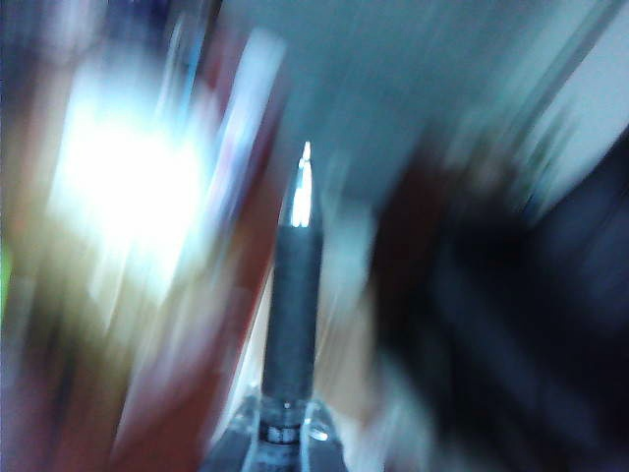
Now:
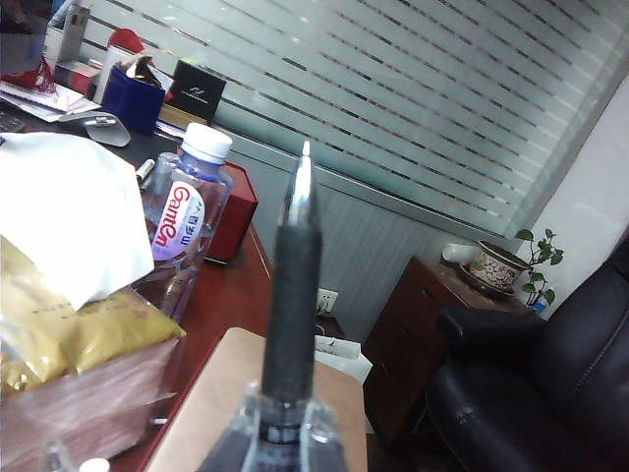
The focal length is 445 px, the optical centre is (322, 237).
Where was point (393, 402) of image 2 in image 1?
[397, 262]
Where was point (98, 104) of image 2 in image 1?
out of view
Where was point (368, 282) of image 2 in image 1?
[381, 153]
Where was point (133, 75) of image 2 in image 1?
out of view
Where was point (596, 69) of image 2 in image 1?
out of view
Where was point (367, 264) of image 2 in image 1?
[381, 135]
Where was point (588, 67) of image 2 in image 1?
out of view
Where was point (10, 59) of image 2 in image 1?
out of view
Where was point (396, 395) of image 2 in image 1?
[400, 257]
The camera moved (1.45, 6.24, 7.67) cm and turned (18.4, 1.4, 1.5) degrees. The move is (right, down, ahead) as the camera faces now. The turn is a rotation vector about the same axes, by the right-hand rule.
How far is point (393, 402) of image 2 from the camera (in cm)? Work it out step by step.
Same point in image 1: (397, 262)
Lens distortion: small
Without the rotation = (397, 262) rotated by (-18.4, -1.4, -1.5) degrees = (393, 411)
Parallax in y = 411 − 402 = 9 px, too small to triangulate
Depth by eye ≈ 148.7 cm
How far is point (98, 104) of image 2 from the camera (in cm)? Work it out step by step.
Same point in image 1: out of view, so can't triangulate
Depth by eye ≈ 99.7 cm
